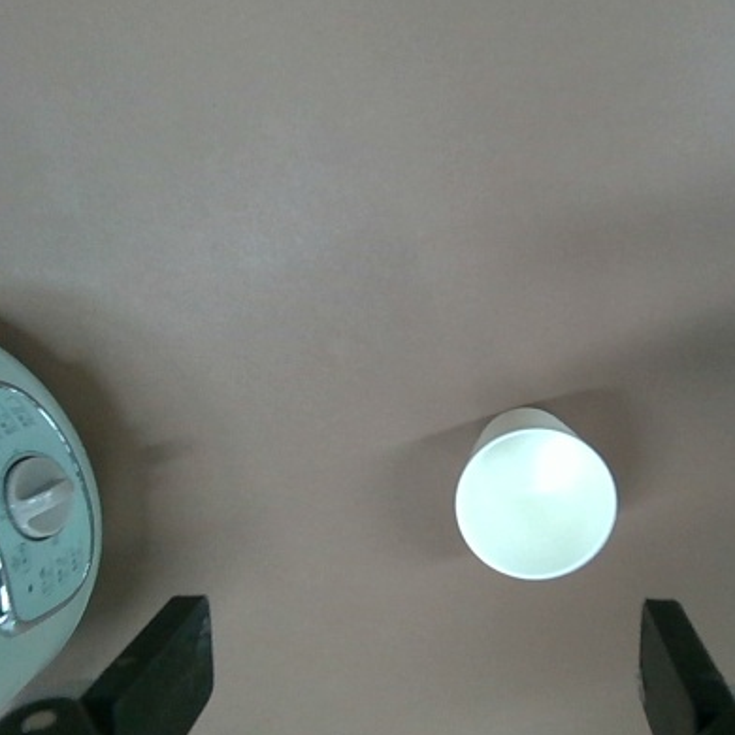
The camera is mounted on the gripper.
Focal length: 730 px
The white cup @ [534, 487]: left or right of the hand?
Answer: right
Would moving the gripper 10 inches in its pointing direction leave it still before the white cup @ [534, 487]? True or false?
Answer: false
